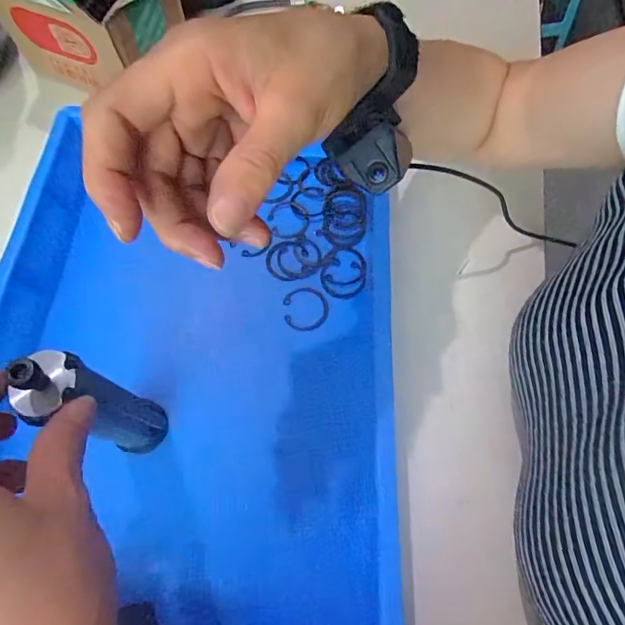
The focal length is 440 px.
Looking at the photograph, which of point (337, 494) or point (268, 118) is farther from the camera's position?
point (337, 494)

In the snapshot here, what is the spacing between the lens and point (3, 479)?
0.20 meters

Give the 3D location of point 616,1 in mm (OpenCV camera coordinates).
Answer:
(1032, -1056, 1513)

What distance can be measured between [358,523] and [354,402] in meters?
0.08

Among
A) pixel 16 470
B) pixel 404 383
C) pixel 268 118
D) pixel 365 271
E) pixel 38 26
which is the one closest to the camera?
pixel 268 118

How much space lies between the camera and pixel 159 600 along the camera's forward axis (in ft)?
0.86

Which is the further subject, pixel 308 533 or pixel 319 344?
pixel 319 344

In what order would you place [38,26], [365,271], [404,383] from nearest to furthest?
[404,383], [365,271], [38,26]

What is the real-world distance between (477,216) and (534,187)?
0.299ft

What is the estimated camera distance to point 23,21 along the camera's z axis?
41.3 centimetres

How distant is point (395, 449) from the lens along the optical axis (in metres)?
0.32

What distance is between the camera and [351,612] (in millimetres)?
268

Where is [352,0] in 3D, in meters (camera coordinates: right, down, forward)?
(0.050, -0.384, 0.545)

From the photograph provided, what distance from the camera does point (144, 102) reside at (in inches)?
6.08

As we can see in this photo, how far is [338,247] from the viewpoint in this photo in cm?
37.6

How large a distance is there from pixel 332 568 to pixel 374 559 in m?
0.03

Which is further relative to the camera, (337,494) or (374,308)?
(374,308)

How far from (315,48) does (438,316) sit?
0.730 ft

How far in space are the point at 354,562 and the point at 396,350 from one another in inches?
5.69

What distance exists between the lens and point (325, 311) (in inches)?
13.84

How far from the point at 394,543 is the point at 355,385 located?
0.11m

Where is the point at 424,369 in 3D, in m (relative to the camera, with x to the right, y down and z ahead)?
(0.083, 0.042, 0.329)

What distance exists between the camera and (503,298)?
351mm
